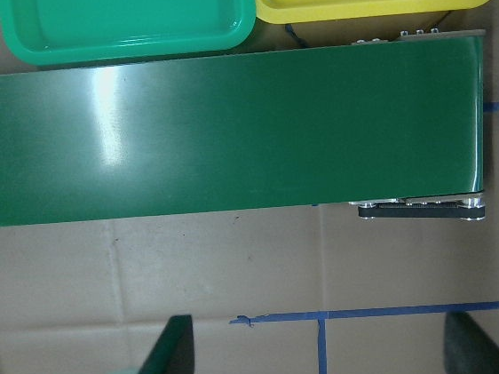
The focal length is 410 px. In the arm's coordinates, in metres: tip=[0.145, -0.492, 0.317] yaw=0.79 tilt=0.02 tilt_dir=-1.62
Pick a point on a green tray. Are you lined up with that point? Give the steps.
Green tray: at (69, 11)
Spot straight below the gripper: (303, 204)
Error right in the picture ~ -0.251 m
Error up in the picture ~ 0.205 m
Picture right, in the arm's axes = (cos(yaw), sin(yaw)) = (cos(0.79), sin(0.79)) = (0.704, 0.710)
Picture up, in the arm's axes = (-sin(yaw), cos(yaw)) = (-0.710, 0.704)
Move = error right * picture right + error up * picture up = -0.251 * (0.704, 0.710) + 0.205 * (-0.710, 0.704) = (-0.322, -0.034) m
New position = tip + move = (0.145, -0.492) + (-0.322, -0.034) = (-0.177, -0.526) m
Distance to move = sqrt((-0.322)**2 + (-0.034)**2) = 0.324 m
Lined up (within 0.02 m)? 0.324 >= 0.02, so no
